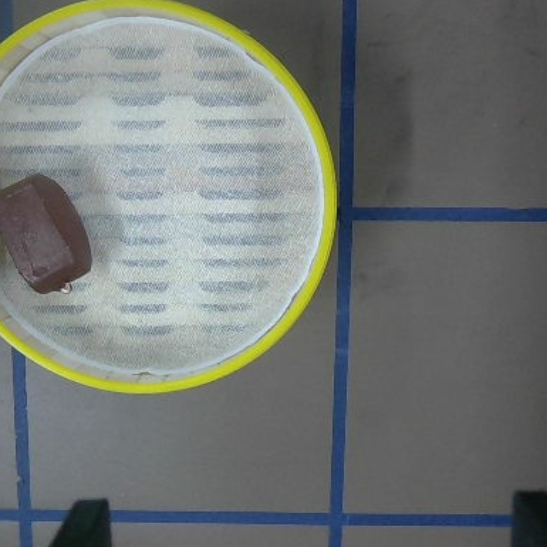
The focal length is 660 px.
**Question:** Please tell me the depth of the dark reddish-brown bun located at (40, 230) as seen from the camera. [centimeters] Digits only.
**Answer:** 35.7

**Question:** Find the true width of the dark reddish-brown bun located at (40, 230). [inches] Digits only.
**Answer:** 1.8

